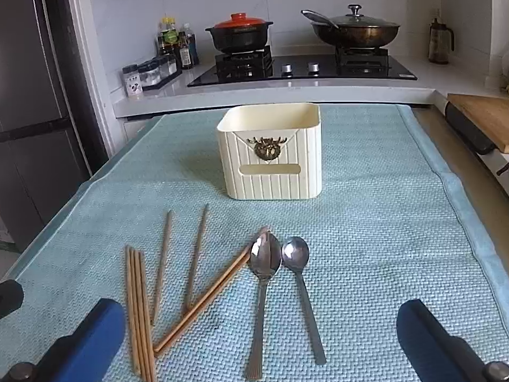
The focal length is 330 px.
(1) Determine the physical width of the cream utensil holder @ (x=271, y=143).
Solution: About 157 mm
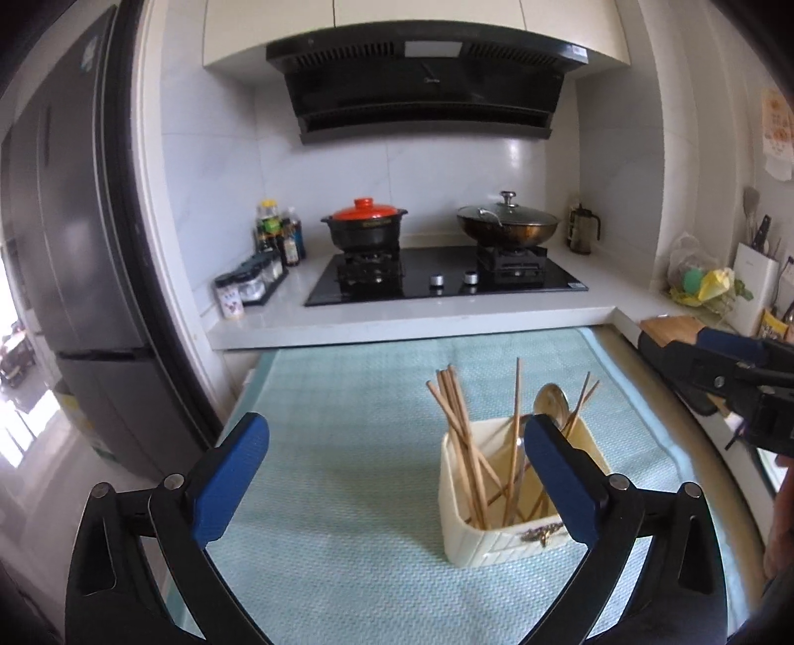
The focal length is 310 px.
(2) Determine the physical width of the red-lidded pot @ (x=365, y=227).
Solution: About 203 mm
